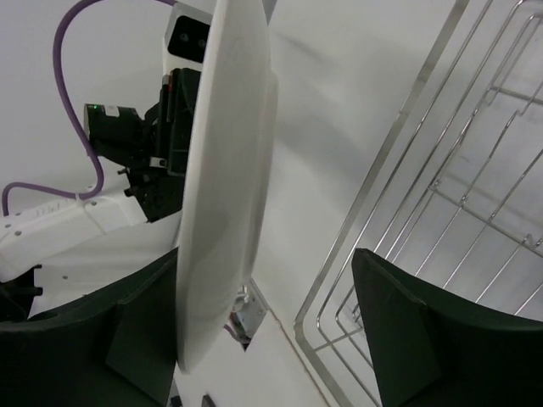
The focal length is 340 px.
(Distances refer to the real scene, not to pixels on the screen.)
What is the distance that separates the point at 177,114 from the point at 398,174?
0.263 m

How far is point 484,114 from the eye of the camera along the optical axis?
0.331 metres

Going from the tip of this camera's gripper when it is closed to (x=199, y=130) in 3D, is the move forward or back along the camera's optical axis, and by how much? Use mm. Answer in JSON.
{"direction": "back", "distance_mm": 57}

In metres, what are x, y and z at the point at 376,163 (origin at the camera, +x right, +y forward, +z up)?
(0.126, 0.428, 0.057)

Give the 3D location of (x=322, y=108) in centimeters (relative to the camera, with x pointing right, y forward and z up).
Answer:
(6.9, 50.8, 15.0)

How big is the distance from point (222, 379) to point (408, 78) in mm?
689

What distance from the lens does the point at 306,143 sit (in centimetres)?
53.8

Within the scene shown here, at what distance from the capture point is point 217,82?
92mm

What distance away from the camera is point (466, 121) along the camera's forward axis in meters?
0.345

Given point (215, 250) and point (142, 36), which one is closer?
point (215, 250)

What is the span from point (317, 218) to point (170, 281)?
40.6cm

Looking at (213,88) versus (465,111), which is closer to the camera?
(213,88)

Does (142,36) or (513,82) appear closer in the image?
(513,82)

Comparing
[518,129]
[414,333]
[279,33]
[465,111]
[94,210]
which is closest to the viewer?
[414,333]

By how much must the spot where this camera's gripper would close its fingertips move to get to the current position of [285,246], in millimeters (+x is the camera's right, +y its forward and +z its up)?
(16, 423, -45)

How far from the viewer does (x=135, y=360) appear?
0.088m

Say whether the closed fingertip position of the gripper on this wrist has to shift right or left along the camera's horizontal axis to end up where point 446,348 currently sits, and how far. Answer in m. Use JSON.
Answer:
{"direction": "right", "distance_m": 0.038}

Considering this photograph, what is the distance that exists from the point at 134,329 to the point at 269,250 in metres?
0.524

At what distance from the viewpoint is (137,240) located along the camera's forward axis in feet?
3.130

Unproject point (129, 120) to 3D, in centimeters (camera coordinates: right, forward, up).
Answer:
(-16.6, 37.0, 9.7)

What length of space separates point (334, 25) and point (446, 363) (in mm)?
522

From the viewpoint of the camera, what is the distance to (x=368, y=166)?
1.446 ft

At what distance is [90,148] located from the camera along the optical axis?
355 mm

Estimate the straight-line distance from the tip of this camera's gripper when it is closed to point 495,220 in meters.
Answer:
0.276

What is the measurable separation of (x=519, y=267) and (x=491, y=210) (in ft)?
0.189

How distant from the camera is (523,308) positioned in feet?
0.993

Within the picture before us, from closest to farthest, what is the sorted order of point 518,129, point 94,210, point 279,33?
point 518,129 → point 94,210 → point 279,33
